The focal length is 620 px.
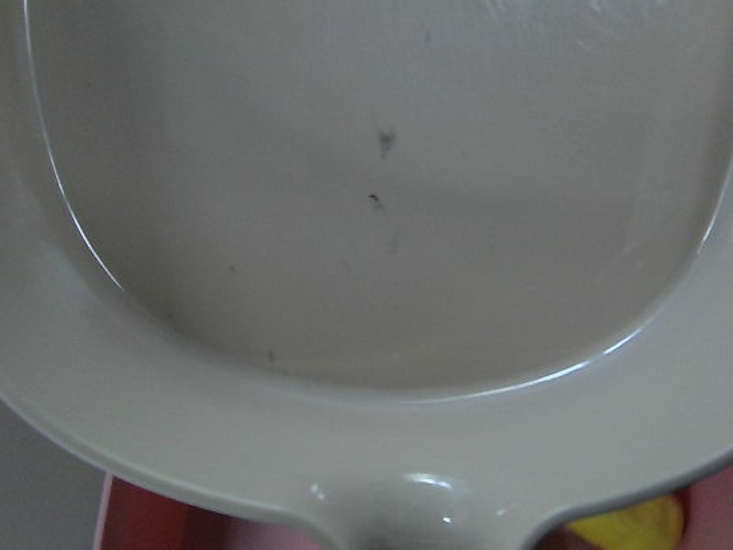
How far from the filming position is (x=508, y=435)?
0.494ft

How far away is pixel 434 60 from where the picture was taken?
0.557 feet

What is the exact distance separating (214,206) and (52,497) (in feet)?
1.152

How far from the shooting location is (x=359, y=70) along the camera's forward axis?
0.558 ft

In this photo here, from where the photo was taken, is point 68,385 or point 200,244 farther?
point 200,244

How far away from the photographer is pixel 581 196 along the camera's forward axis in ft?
0.551

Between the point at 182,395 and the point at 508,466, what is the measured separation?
0.266 feet

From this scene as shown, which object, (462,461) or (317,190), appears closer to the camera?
(462,461)

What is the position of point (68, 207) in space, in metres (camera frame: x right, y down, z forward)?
(-0.083, -0.019, 0.175)

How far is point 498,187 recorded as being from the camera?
0.169 metres

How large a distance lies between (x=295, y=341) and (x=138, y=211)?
5.7cm

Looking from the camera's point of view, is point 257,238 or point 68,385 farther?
point 257,238

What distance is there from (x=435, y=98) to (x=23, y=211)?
0.375 feet

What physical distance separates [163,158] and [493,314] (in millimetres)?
101

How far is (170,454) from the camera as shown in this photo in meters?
0.139

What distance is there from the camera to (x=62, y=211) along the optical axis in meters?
0.174

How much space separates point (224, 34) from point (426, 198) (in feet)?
0.234

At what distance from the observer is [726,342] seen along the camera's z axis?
0.150 m

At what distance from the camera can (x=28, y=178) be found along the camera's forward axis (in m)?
0.171

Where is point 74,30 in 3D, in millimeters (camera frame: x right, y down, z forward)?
(-82, -68, 175)

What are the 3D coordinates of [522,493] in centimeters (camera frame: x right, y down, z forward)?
(3.5, 4.8, 13.6)
